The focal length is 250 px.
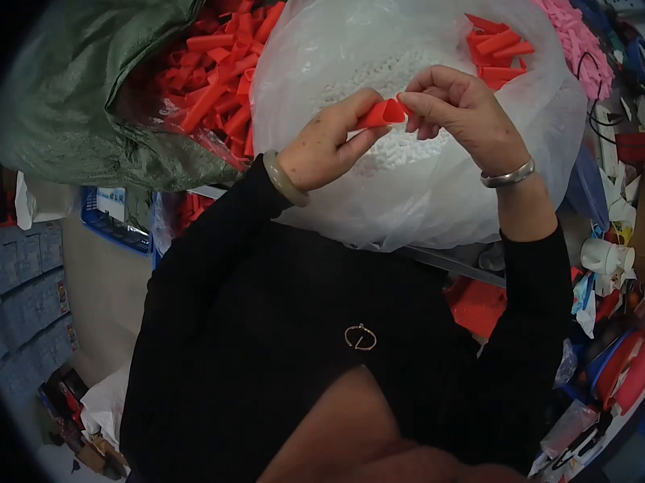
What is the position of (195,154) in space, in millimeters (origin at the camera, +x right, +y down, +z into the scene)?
(-200, -133, 332)

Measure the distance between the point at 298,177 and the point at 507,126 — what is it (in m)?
0.189

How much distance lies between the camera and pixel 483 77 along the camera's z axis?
0.286m

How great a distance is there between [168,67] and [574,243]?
954 mm

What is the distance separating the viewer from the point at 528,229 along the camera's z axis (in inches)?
6.55

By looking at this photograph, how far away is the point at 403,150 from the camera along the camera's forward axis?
0.359 metres

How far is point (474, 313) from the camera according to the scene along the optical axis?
0.623m

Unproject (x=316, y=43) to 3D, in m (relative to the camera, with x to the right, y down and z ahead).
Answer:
(-0.014, -0.219, 0.209)

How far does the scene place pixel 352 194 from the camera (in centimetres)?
32.2

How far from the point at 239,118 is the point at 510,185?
1.215 feet

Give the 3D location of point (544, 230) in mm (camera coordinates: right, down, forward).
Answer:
(203, -10, 160)

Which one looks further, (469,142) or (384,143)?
(384,143)

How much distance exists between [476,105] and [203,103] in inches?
13.61

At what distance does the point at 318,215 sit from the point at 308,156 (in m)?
0.116

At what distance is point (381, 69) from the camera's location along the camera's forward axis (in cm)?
33.8

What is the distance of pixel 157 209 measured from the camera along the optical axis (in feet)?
2.525

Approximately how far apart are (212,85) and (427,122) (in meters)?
0.301

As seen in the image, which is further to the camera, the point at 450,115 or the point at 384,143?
the point at 384,143

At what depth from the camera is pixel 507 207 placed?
0.607ft

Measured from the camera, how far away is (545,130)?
0.205m
